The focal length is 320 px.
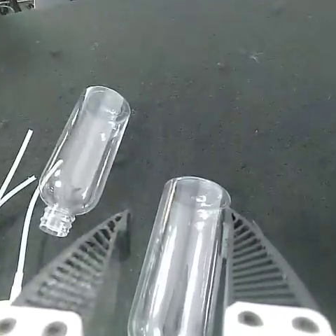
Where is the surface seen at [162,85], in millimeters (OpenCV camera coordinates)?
(-5, -70, 270)

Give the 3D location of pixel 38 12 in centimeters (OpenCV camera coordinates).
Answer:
(-14.8, -17.9, 35.9)

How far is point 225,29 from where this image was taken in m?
0.30

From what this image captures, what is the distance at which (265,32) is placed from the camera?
11.39 inches

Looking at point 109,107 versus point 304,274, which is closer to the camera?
point 304,274

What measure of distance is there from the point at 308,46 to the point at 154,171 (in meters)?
0.17

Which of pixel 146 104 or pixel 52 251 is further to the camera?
pixel 146 104

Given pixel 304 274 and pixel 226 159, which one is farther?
pixel 226 159

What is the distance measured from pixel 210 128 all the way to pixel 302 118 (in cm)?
6.6

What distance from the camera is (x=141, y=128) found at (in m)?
0.25

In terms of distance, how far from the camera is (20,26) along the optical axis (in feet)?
1.14

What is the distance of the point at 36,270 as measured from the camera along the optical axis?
19.8 cm

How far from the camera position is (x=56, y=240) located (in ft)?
0.68

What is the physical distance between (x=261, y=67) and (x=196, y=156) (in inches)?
4.03

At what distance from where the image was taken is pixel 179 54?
0.29 metres

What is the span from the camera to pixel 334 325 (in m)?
0.17
